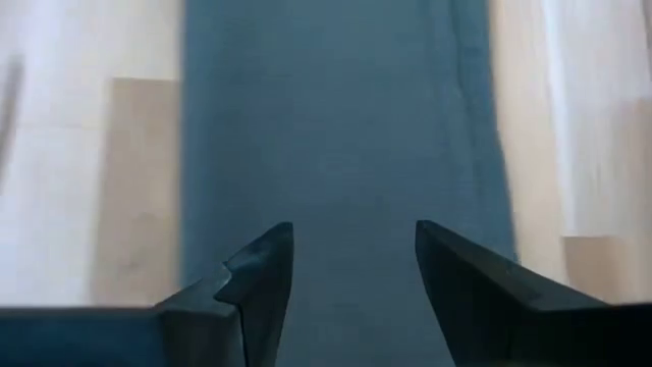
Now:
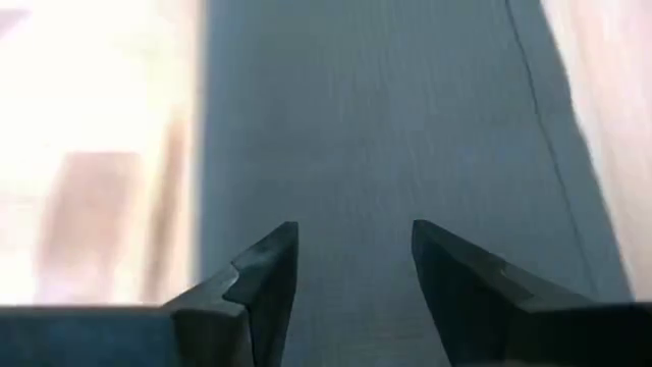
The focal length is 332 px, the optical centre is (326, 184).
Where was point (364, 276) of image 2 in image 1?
[407, 198]
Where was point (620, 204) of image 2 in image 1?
[576, 151]
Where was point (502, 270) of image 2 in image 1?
on the gripper
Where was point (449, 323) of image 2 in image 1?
on the gripper
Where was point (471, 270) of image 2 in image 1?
on the gripper
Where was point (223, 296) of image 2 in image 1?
on the gripper
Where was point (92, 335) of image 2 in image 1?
on the gripper
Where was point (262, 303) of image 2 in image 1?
on the gripper
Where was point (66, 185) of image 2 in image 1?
[114, 107]
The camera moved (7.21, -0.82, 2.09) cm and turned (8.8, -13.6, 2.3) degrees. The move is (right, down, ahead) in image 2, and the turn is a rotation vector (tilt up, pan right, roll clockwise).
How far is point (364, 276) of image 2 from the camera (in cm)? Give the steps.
Same point in image 1: (407, 198)
Lens distortion: small
Corrected for the turn = (407, 198) rotated by (-8.8, 13.6, -2.3) degrees = (502, 249)
Parallax in x = 502 − 364 = 138 px
Pixels from centre = 502 − 326 = 176 px
Depth = (focal length × move right − pixels from centre × move ahead) / parallax = (332 × 7.21 − 176 × 2.09) / 138 = (2393.72 − 367.84) / 138 = 2025.88 / 138 = 14.7 cm
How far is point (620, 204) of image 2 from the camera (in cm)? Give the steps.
Same point in image 1: (576, 151)
Lens distortion: small
Corrected for the turn = (576, 151) rotated by (-8.8, 13.6, -2.3) degrees = (726, 186)
Parallax in x = 726 − 620 = 106 px
Pixels from centre = 726 − 326 = 400 px
Depth = (focal length × move right − pixels from centre × move ahead) / parallax = (332 × 7.21 − 400 × 2.09) / 106 = (2393.72 − 836) / 106 = 1557.72 / 106 = 14.7 cm
